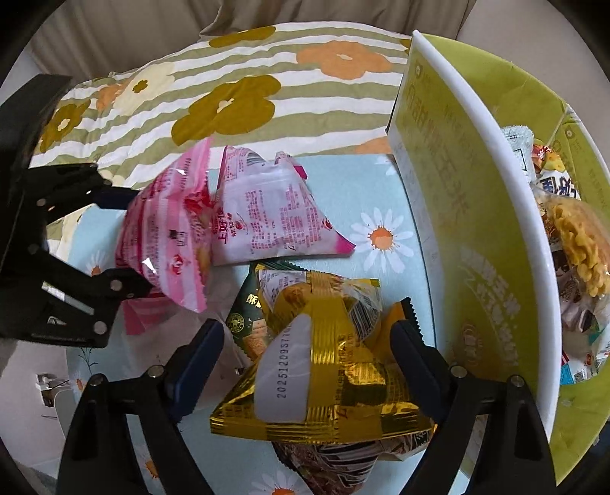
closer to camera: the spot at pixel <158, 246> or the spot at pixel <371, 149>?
the spot at pixel <158, 246>
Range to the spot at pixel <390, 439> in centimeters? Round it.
~8 cm
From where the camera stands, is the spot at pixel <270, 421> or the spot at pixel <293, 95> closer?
the spot at pixel <270, 421>
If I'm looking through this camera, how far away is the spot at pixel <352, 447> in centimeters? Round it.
~8 cm
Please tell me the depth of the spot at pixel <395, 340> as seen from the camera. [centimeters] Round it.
~9 cm
